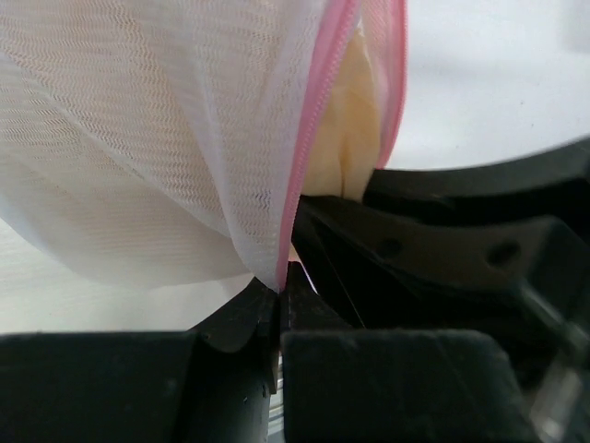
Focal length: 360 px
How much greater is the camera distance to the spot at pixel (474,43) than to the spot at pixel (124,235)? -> It's 6.1 cm farther away.
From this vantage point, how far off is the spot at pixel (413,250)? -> Looks like 9.8 cm.
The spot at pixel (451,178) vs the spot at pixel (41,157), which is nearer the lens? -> The spot at pixel (451,178).
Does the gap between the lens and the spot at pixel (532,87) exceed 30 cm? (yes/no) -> Yes.
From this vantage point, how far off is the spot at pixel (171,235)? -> Roughly 24.7 cm from the viewpoint.
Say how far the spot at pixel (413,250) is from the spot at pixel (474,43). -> Best guess: 27.7 cm.
